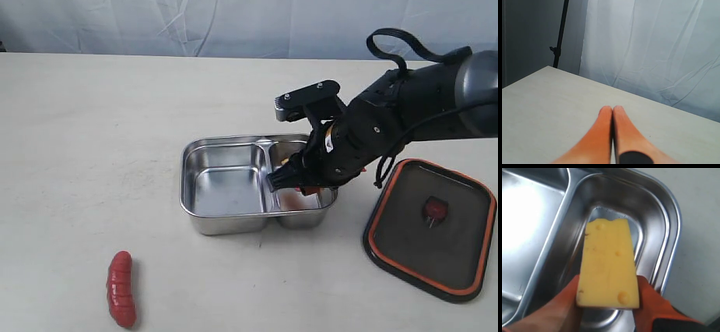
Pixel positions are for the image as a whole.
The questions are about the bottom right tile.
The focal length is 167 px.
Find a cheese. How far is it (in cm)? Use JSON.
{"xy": [608, 263], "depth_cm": 10.5}
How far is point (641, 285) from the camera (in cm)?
10.0
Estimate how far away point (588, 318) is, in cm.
17.0
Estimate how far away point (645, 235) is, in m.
0.18
